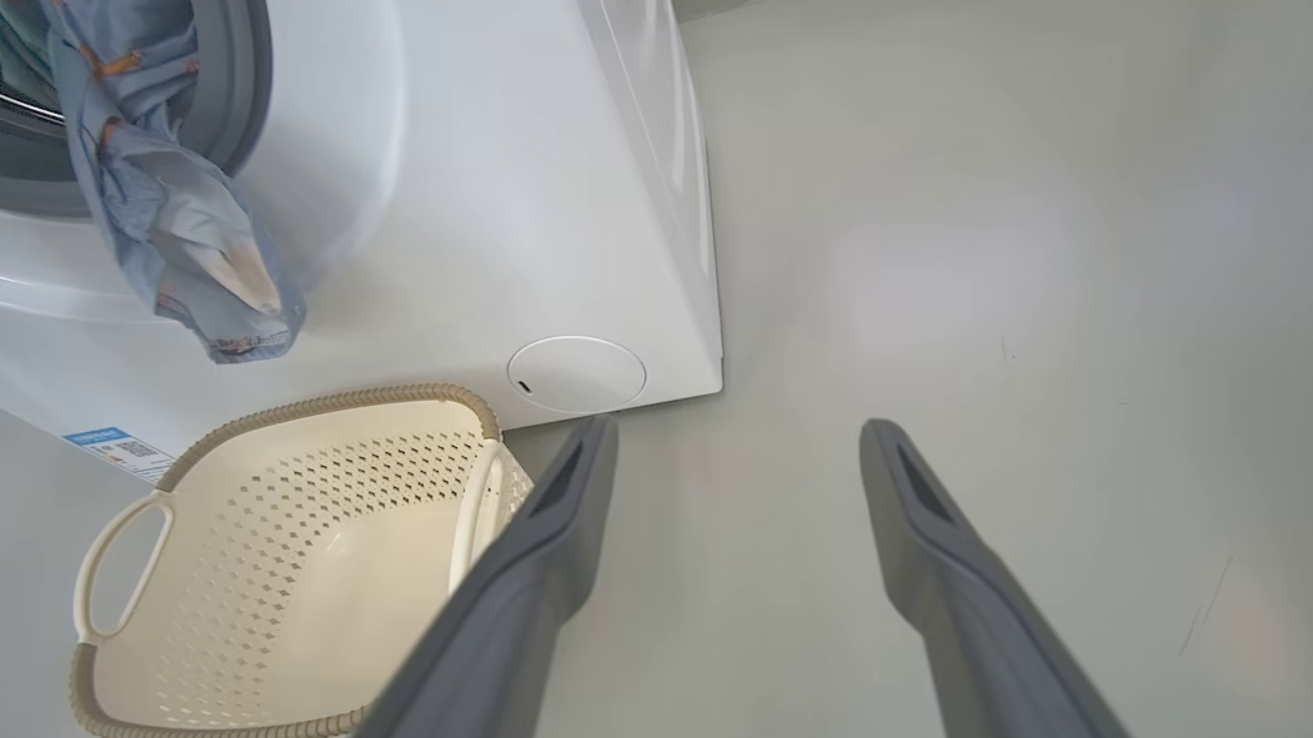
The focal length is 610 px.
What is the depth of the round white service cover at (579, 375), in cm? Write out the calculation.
Physical span: about 10.6 cm
Opposite edges: (507, 375), (645, 375)
Span in pixels = 645 - 507 = 138 px
Depth = focal length * physical span / span in pixels = 610 * 10.6 / 138 = 46.9 cm
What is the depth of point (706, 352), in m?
0.472
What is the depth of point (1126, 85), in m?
0.633
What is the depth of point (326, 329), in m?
0.411
